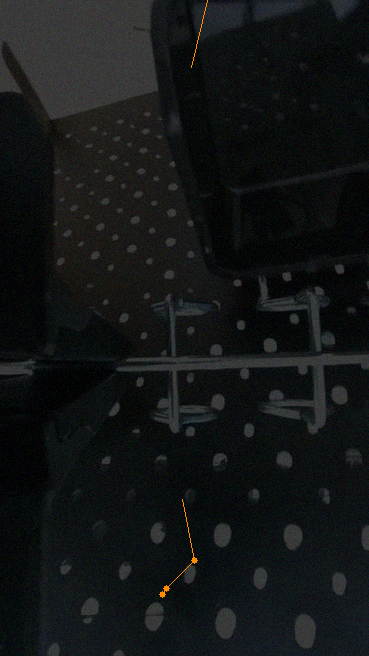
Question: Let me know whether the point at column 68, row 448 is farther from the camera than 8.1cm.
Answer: No

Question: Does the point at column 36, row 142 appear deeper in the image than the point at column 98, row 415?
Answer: No

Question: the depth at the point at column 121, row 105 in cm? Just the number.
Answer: 33.4

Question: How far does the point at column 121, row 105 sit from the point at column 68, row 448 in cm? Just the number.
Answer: 37.4

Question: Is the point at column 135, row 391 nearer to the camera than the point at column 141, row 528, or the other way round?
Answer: point at column 141, row 528

